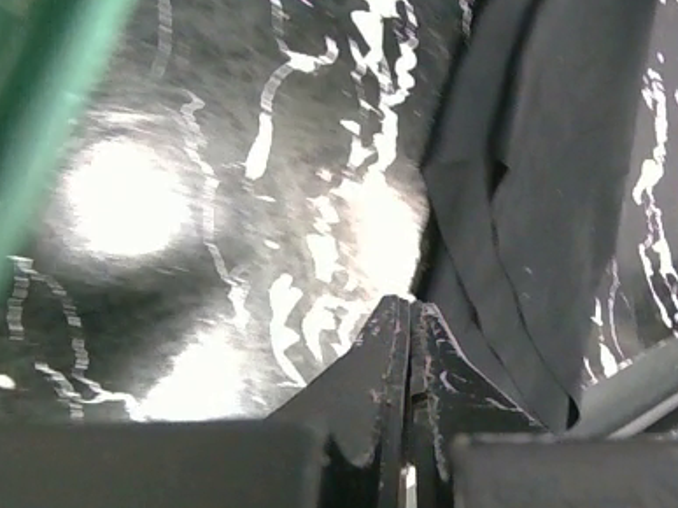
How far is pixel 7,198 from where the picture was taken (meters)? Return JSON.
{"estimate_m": 0.100}
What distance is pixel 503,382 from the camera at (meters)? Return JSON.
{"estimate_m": 0.253}
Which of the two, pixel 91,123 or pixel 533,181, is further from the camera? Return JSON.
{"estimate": "pixel 533,181"}
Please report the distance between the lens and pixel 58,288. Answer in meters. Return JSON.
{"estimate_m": 0.188}
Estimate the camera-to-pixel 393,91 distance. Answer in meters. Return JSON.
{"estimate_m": 0.227}
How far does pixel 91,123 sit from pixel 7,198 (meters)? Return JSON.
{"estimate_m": 0.093}
